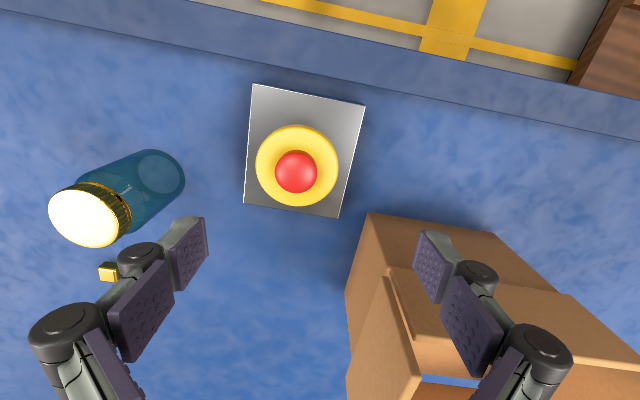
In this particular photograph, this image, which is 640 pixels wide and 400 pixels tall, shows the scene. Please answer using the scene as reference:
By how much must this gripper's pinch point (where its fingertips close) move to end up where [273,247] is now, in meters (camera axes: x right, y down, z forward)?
(-0.070, 0.054, 0.287)

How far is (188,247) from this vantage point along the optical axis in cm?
11.7

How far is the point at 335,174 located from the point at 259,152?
0.08 m

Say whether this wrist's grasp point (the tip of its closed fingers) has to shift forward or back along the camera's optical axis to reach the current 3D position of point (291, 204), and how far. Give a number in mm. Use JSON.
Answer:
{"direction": "forward", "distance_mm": 167}

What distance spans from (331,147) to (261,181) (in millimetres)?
85

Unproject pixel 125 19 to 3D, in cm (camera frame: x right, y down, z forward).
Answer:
(-20.7, -19.2, 28.7)

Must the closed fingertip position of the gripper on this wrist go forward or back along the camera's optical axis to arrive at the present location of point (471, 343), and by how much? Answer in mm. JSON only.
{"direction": "back", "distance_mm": 48}

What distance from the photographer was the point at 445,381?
0.57m

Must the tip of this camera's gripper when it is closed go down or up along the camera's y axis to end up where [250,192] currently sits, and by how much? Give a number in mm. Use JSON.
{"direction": "up", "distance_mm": 31}

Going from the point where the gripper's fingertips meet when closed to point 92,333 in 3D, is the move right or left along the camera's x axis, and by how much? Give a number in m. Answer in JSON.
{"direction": "left", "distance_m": 0.056}

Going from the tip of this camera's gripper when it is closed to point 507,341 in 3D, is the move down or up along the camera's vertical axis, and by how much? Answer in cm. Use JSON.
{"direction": "down", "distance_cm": 2.1}

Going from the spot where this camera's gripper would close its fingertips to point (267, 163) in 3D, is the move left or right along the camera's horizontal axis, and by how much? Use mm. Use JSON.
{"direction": "left", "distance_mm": 52}

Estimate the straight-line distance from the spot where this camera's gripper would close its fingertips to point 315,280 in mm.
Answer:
335

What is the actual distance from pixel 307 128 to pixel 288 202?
85 mm

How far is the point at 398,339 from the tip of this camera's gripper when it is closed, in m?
0.12

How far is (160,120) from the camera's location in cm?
34.5

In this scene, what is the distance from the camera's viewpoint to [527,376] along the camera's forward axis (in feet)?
0.23

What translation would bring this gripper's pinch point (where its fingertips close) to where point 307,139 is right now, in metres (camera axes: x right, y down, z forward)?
(-0.009, -0.083, 0.137)

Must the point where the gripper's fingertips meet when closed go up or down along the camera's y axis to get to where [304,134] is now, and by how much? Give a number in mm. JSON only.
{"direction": "up", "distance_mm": 88}

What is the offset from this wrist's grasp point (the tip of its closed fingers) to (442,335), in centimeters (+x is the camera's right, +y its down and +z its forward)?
(9.7, 8.1, 6.6)
